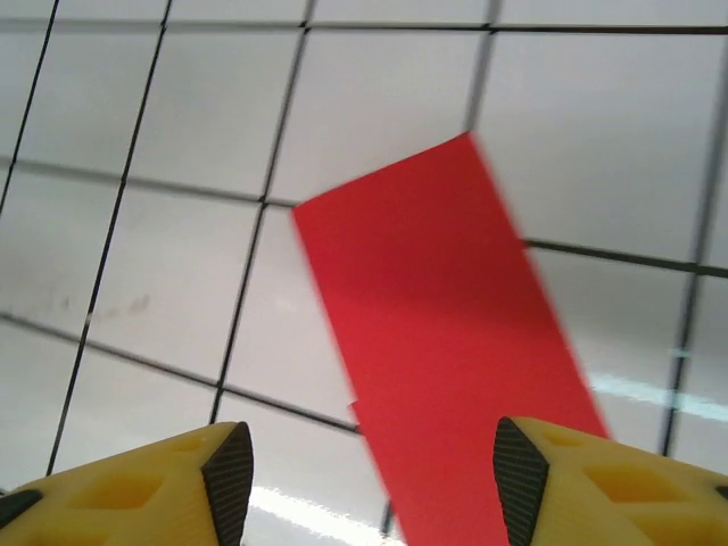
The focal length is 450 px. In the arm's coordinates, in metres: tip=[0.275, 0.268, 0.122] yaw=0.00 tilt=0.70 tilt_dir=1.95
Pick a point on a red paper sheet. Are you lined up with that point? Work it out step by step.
Red paper sheet: pixel (451, 341)
Spot straight below the gripper: (448, 396)
Gap right in the image ≈ 0.003 m
Gap up in the image ≈ 0.024 m
Image right, in the arm's axes = (cos(yaw), sin(yaw)) = (cos(0.00), sin(0.00)) = (1.000, 0.000)
Image up, in the arm's axes = (-sin(yaw), cos(yaw)) = (0.000, 1.000)
Move = gap right × image right + gap up × image up = 0.003 × (1.000, 0.000) + 0.024 × (0.000, 1.000) = (0.003, 0.024) m
Target = tip + move = (0.275, 0.268) + (0.003, 0.024) = (0.278, 0.292) m
Length of the move = √(0.003² + 0.024²) = 0.024 m
Lined up (within 0.02 m)? 0.024 ≥ 0.02, so no
